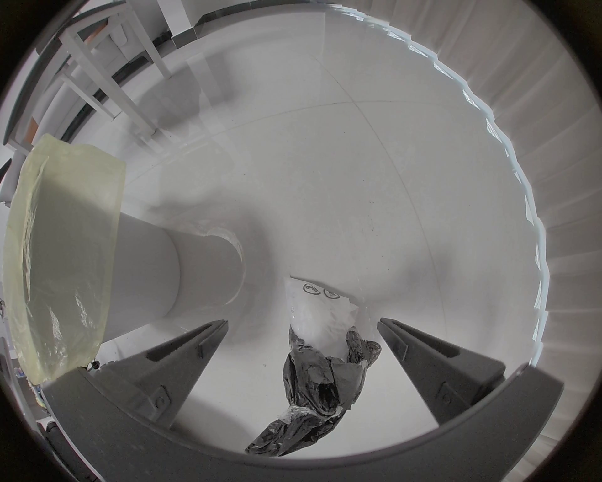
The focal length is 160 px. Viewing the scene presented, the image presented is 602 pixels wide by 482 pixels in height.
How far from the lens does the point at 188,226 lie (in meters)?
0.26

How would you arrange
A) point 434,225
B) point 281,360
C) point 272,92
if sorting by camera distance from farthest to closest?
point 272,92 → point 434,225 → point 281,360

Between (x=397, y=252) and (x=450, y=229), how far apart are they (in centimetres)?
14.2

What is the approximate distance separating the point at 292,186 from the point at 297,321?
0.20 m

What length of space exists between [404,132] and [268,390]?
22.60 inches

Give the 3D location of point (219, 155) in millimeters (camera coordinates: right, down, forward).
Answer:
(-159, -167, 274)

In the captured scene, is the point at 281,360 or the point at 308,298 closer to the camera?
the point at 308,298

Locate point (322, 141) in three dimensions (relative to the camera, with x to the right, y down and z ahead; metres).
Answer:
(0.041, -0.189, 0.274)

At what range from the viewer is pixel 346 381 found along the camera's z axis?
0.10 meters

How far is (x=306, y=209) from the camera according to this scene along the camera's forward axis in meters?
0.26

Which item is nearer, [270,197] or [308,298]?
[308,298]

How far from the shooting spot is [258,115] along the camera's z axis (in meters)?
0.29

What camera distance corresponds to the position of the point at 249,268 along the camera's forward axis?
0.802 feet

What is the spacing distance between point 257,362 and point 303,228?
23.2cm

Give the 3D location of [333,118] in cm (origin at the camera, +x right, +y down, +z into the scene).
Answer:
(6.7, -25.3, 28.3)

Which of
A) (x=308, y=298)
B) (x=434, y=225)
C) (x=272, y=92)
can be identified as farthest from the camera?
(x=272, y=92)

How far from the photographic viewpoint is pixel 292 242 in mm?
249

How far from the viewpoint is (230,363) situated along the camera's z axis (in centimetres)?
22.3

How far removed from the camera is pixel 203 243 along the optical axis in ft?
0.82

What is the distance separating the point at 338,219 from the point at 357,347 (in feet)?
0.59

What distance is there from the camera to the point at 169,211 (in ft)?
0.85

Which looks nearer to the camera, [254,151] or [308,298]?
[308,298]

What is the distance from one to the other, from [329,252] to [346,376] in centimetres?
17.1
